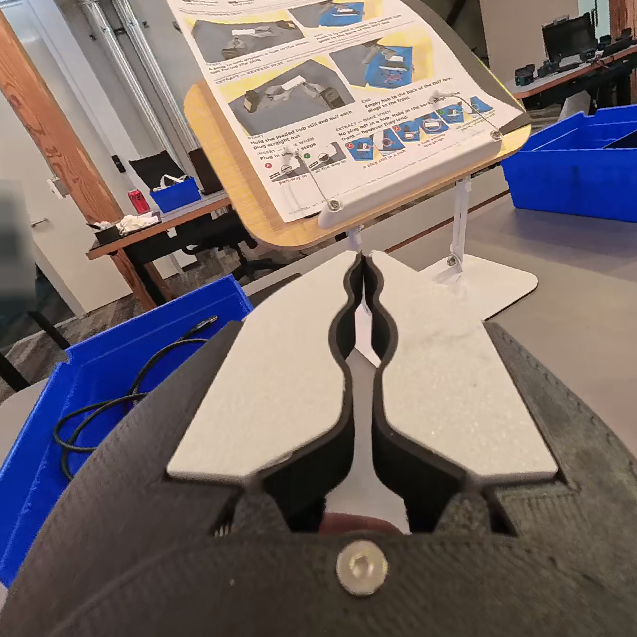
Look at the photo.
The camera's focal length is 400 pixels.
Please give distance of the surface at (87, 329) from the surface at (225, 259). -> The distance is about 1.29 meters.
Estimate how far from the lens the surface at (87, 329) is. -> 3.67 meters.
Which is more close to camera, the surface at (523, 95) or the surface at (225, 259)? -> The surface at (523, 95), by the look of it.
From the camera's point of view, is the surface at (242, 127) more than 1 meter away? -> Nope.
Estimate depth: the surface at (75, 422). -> 0.44 meters.
